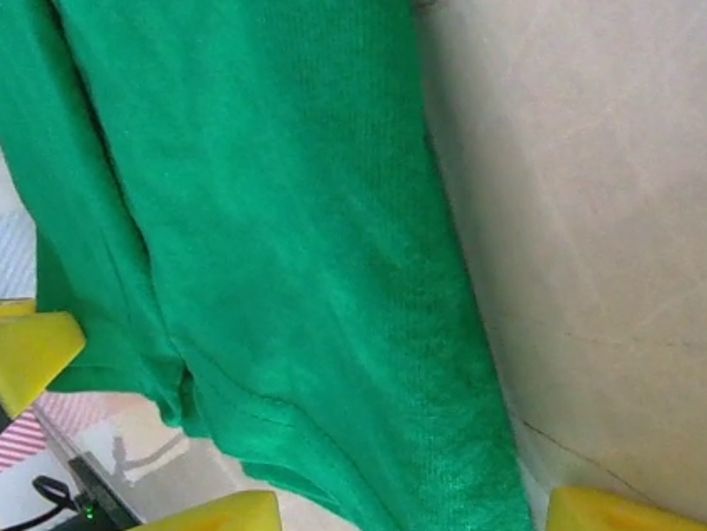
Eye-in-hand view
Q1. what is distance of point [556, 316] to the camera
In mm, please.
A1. 79mm from the camera.

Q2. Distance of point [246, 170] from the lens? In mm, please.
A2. Roughly 117mm.

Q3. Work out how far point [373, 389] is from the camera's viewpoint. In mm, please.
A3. About 96mm from the camera.

